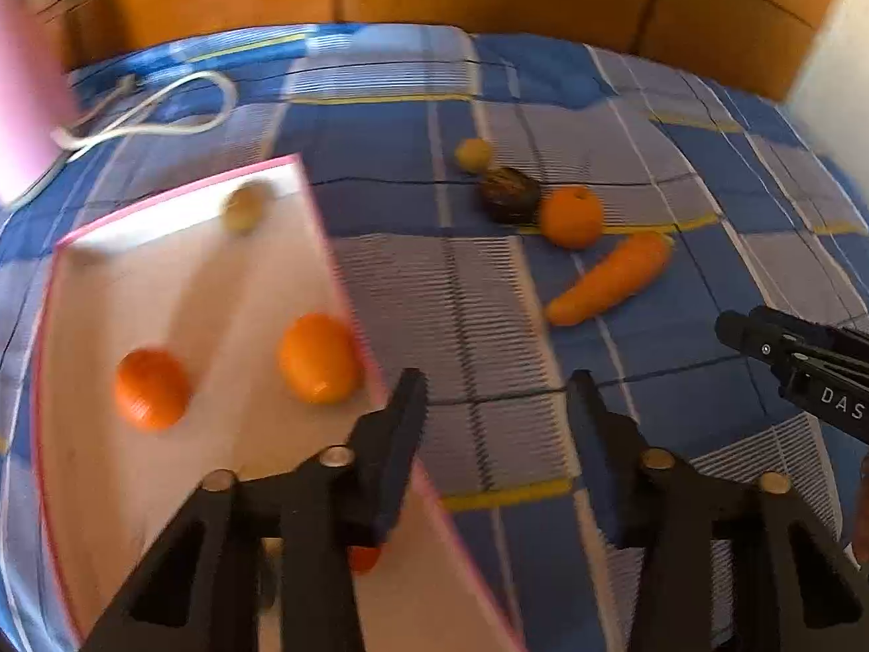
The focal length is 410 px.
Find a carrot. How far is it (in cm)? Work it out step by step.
Location: (636, 262)
Endpoints: (596, 264), (626, 298)
Span in pixels = √((626 - 596)² + (298 - 264)²) = 45 px
True span ≈ 2.6 cm
Depth = focal length × true span / span in pixels = 410 × 2.6 / 45 = 23.7 cm
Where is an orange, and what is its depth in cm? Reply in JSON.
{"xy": [319, 361], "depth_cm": 15.1}
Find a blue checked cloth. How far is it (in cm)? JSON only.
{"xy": [650, 149], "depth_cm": 32.9}
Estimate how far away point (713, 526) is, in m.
0.06
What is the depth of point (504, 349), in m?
0.20
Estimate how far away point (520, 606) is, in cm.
12.6
